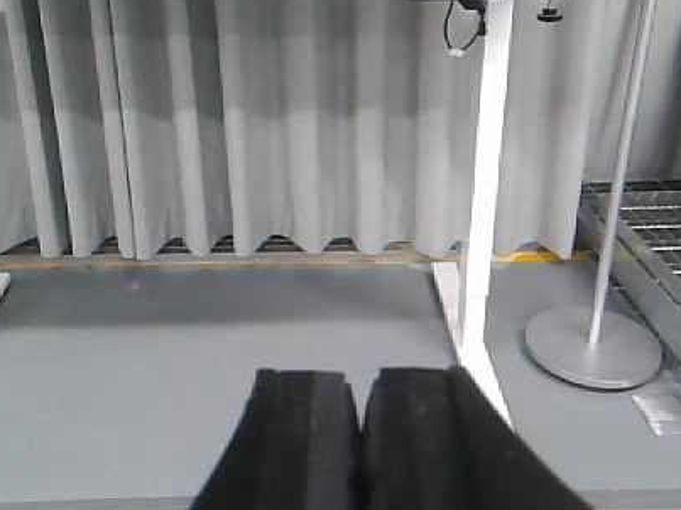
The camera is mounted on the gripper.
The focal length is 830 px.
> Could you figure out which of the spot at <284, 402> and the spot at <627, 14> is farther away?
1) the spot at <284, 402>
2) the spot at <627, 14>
2) the spot at <627, 14>
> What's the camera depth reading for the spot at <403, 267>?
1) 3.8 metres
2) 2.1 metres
2) 2.1 metres
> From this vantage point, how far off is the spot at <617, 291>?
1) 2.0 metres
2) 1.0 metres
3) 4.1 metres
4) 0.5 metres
1) 2.0 metres
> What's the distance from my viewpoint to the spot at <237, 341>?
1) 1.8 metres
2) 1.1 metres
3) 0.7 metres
1) 1.8 metres
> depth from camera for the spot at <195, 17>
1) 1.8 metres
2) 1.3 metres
1) 1.8 metres
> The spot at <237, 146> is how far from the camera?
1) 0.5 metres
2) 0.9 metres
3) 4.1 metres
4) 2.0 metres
4) 2.0 metres
